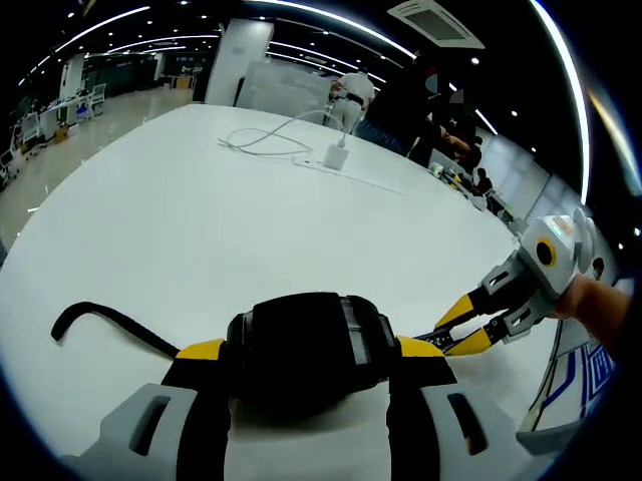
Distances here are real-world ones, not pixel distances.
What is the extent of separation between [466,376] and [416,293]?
12.9 cm

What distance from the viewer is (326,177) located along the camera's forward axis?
0.41 meters

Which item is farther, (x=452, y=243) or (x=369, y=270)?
(x=452, y=243)

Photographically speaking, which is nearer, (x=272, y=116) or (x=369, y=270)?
(x=369, y=270)

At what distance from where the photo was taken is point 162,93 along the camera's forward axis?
9.335 feet

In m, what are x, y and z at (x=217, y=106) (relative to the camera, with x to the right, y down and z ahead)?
(-0.421, -0.593, 0.703)

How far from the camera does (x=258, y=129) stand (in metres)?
0.54

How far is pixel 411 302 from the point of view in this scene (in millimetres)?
224

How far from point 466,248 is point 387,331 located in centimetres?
47.5

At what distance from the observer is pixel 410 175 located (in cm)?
72.8

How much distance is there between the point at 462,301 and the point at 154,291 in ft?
0.94

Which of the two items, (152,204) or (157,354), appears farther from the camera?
(152,204)

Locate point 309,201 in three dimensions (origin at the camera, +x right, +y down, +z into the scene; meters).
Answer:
(-0.008, -0.063, 0.311)

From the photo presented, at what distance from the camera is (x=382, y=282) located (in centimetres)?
23.5

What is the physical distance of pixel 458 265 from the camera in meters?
0.34

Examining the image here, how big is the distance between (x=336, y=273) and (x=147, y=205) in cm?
23.8

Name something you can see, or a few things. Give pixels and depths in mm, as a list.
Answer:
- black tape measure case (306, 346): 70 mm

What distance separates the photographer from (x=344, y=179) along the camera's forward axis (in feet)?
1.40
